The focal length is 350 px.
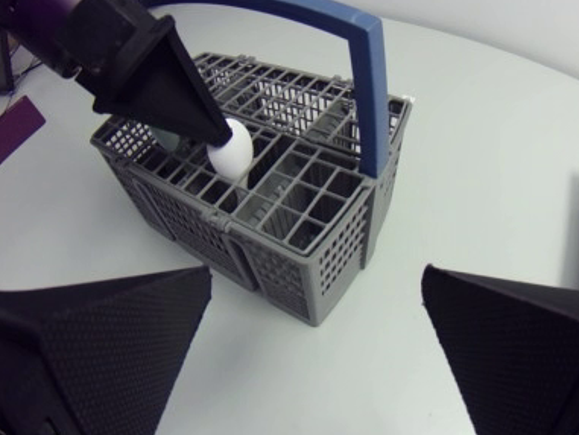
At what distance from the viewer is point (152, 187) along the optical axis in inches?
9.23

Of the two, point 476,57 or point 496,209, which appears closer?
point 496,209

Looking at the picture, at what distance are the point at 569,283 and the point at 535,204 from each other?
0.317ft

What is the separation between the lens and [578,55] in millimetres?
411

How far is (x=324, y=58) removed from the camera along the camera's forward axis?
50.5cm

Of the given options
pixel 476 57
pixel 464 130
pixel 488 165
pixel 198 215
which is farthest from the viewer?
pixel 476 57

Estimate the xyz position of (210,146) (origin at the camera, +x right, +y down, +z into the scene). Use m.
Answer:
(-0.045, -0.039, 0.189)

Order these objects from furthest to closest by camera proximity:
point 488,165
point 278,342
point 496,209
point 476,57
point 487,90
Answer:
point 476,57 > point 487,90 > point 488,165 > point 496,209 > point 278,342

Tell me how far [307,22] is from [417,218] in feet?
0.74

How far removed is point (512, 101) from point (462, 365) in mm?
473

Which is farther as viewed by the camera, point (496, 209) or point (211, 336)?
point (496, 209)

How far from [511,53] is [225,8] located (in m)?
0.65

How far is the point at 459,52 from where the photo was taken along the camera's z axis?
491mm

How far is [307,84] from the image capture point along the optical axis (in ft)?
0.87

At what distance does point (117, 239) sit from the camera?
33.8cm

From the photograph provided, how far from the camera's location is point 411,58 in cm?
48.5

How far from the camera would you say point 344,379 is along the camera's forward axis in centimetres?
23.6

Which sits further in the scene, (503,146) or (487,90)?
(487,90)

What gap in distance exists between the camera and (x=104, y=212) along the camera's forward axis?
1.191ft

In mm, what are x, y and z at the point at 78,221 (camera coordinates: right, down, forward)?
(-254, 10, 360)

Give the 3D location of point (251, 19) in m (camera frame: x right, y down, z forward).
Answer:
(-0.089, -0.417, 0.644)

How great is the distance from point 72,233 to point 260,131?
281 mm

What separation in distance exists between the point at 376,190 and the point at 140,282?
15.7 cm
